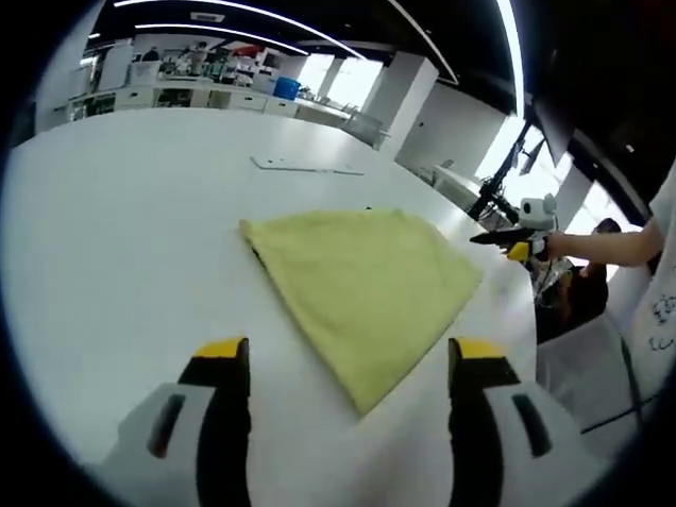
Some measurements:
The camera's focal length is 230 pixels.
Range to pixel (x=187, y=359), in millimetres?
~111mm
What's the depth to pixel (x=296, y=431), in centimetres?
~10.6cm
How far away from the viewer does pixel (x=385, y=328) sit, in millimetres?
~197mm
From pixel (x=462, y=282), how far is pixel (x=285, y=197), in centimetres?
~31.3cm
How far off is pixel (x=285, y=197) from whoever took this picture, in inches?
~12.4in
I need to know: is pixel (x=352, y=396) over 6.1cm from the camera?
Yes
